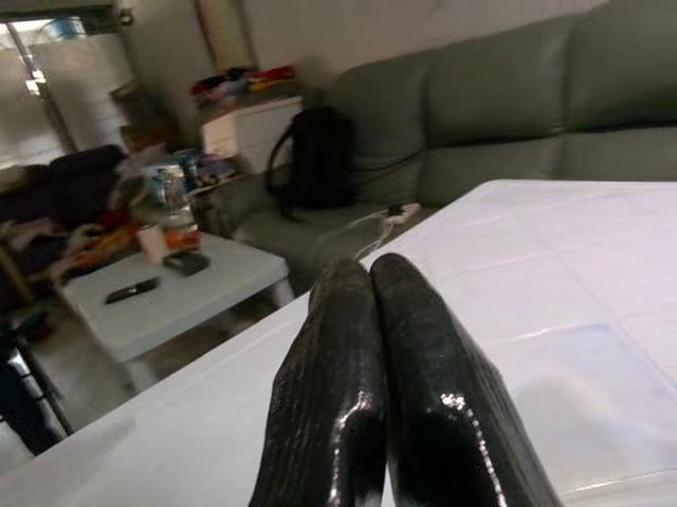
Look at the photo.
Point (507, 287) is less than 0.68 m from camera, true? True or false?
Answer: true
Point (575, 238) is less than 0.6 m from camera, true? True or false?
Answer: true
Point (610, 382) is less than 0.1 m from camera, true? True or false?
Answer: false
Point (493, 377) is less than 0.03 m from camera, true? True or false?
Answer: false
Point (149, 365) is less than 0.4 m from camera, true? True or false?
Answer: false
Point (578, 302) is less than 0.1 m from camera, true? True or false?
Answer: false
